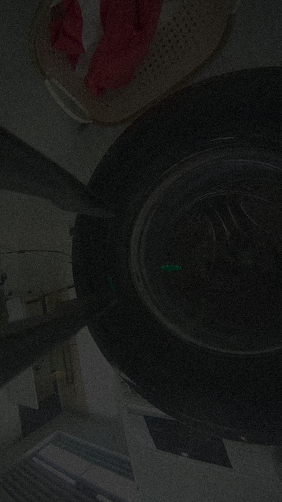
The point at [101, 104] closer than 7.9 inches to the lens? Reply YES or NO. NO
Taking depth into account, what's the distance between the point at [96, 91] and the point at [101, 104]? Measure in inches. ~1.4 inches
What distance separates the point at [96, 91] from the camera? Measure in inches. ~12.6 inches
